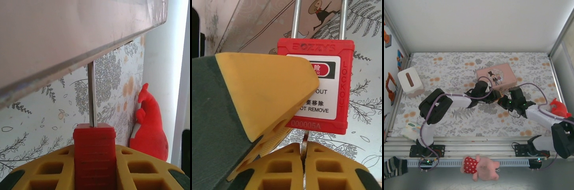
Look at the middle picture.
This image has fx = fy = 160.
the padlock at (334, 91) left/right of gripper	Right
